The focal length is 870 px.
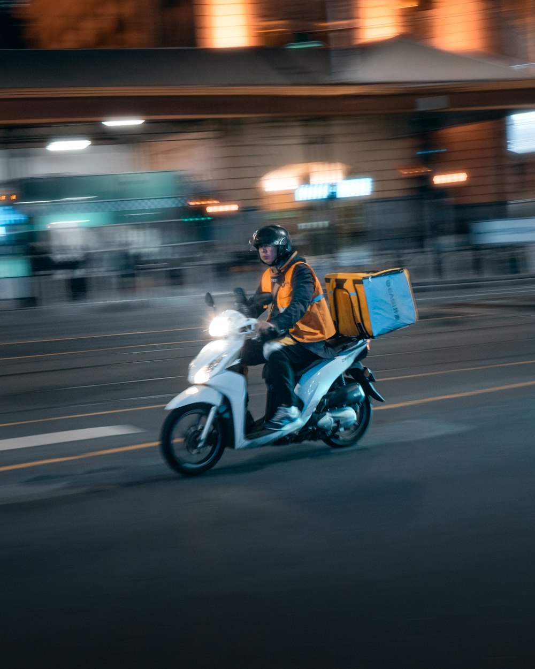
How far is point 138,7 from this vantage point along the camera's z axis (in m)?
24.2

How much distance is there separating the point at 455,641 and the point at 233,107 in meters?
21.9

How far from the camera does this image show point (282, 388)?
5.77 metres

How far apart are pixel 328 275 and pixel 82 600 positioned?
3.35 metres

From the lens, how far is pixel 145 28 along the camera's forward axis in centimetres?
2408

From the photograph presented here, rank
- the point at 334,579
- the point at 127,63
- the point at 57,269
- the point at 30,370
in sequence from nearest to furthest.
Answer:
the point at 334,579 → the point at 30,370 → the point at 57,269 → the point at 127,63

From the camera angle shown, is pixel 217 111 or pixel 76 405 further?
pixel 217 111

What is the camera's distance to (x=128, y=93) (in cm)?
2253

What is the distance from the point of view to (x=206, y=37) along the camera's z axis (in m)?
24.7

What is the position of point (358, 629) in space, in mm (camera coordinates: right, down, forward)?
(348, 1124, 3338)

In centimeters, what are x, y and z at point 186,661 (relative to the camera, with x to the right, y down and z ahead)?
(-29, 117, 312)

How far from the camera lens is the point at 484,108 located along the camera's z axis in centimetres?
2692

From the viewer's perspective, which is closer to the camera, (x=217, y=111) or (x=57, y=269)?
(x=57, y=269)

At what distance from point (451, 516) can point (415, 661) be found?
164 cm

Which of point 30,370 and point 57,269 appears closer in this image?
point 30,370

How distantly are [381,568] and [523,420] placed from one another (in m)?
3.30

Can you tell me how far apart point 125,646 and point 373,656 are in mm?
916

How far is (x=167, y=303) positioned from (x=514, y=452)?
13.5 meters

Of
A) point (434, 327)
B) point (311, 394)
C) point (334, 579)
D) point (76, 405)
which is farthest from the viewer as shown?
point (434, 327)

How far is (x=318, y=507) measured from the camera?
193 inches

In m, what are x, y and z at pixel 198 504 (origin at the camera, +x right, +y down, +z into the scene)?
(-0.40, 0.98, 5.02)

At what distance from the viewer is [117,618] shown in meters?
3.51

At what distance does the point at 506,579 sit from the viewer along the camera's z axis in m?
3.77
